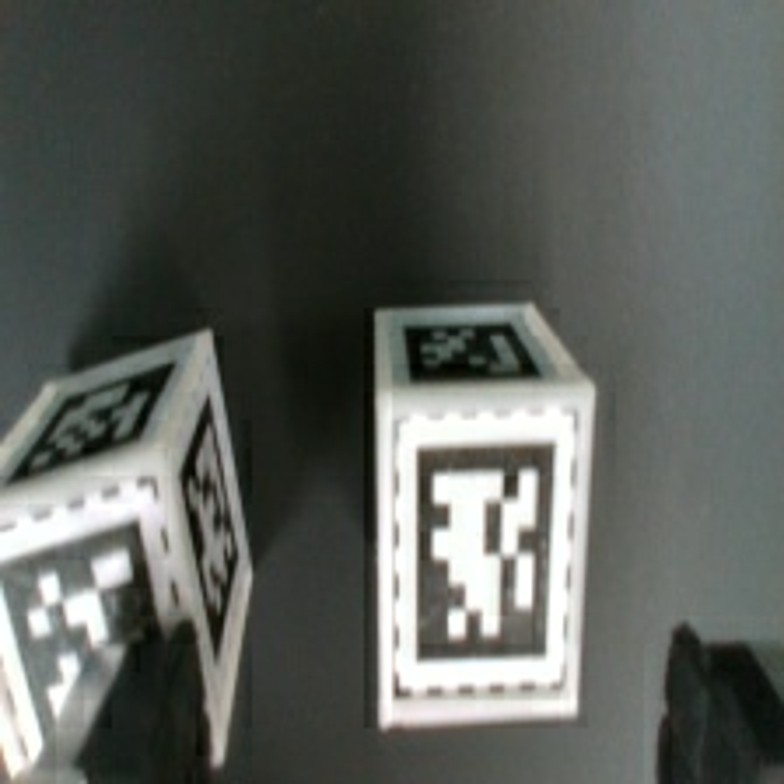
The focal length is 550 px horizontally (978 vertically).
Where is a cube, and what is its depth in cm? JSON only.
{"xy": [484, 421], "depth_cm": 7.9}
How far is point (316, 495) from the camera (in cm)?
11.1
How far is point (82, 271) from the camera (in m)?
0.101
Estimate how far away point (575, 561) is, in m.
0.083
